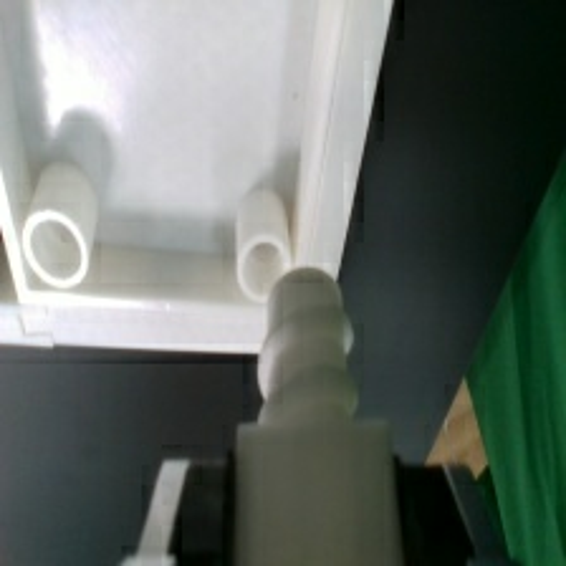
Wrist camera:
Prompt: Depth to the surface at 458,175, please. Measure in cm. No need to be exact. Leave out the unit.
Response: 26

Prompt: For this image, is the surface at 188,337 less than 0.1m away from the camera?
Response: No.

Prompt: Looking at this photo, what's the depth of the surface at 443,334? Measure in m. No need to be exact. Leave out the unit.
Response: 0.32

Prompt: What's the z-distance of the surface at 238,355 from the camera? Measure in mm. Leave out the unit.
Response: 304

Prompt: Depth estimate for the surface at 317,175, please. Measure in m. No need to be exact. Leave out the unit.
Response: 0.21

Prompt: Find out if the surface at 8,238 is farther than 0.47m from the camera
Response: No.

